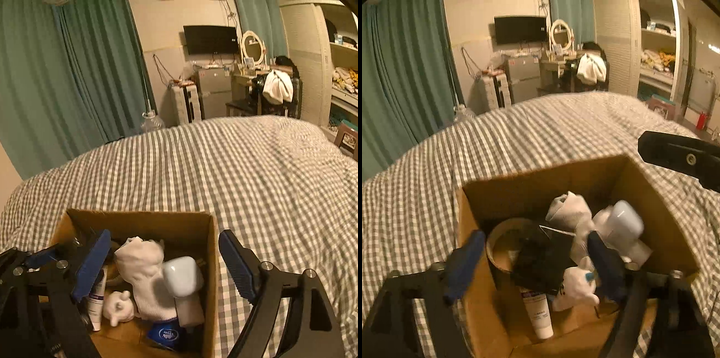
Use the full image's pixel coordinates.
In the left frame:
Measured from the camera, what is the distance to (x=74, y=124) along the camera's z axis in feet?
5.000

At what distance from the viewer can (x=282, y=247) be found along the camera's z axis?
0.242 m

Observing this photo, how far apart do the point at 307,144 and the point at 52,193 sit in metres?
0.886

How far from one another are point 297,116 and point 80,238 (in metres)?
2.936

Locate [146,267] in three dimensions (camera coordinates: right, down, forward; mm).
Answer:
(-40, 112, 192)

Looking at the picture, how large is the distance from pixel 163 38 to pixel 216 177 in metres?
2.185

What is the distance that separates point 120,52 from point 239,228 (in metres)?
2.358

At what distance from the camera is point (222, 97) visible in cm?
186.5

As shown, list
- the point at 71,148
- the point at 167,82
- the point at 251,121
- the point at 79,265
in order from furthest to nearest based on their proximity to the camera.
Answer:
the point at 167,82, the point at 71,148, the point at 251,121, the point at 79,265

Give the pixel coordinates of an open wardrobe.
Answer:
[344, 69]

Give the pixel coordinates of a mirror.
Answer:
[250,46]

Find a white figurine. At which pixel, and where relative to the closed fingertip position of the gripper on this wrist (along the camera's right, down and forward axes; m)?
(118, 305), offset (-0.064, 0.119, 0.032)

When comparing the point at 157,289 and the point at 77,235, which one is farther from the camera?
the point at 77,235

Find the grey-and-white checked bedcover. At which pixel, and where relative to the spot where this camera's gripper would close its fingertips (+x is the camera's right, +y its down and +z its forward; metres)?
(261, 179), offset (0.204, -0.042, 0.238)

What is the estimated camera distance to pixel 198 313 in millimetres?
156

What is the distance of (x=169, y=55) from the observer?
175.6 centimetres

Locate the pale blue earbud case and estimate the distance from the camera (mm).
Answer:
[182,275], 175 mm

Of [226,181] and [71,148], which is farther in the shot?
[71,148]

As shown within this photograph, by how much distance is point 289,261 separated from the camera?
0.720 ft

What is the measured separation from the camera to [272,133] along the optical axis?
51.8 centimetres

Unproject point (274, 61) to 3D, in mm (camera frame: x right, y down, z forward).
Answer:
(1500, -1788, 1826)

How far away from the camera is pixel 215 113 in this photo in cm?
195.0

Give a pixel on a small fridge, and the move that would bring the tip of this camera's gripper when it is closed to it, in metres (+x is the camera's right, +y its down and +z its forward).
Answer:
(212, 88), offset (0.418, -1.101, 1.642)
